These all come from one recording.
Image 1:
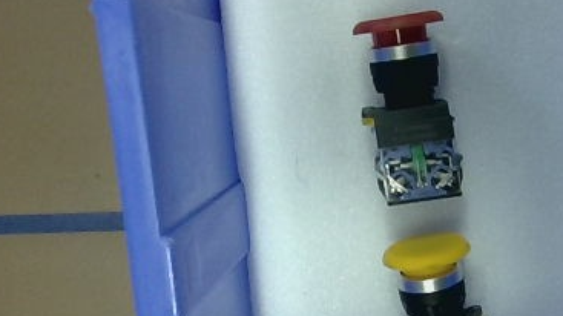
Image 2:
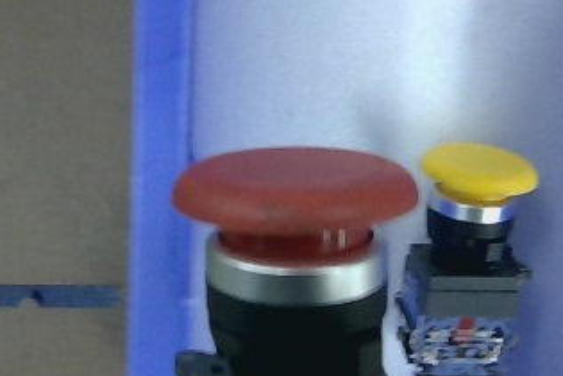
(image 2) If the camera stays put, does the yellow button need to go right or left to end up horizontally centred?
Left.
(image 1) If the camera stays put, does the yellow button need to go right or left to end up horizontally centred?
Left.
